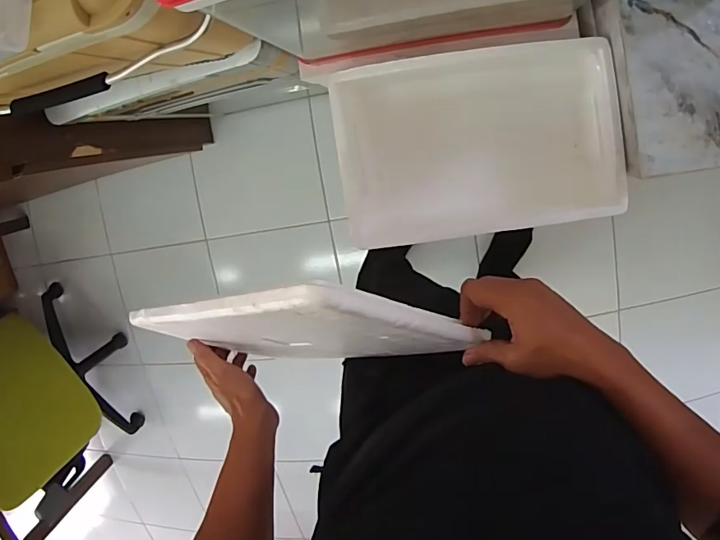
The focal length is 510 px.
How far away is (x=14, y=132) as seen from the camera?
0.626 metres

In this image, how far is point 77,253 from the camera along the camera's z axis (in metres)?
1.586

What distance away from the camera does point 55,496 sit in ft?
4.379

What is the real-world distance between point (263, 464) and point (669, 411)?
1.401 ft

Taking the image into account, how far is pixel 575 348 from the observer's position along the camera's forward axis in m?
0.408

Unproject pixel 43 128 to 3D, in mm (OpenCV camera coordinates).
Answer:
(-547, -211, 710)

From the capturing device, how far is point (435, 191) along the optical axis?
772 millimetres

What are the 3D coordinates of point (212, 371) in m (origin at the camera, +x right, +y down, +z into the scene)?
(-0.180, 0.124, 0.588)

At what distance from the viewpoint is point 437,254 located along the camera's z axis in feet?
4.391

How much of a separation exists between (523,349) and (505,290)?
0.055 meters

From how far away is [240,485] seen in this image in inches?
20.16

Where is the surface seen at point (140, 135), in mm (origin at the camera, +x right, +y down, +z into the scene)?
(-492, -274, 1011)

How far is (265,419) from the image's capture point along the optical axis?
0.583 metres

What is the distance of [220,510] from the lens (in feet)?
1.602
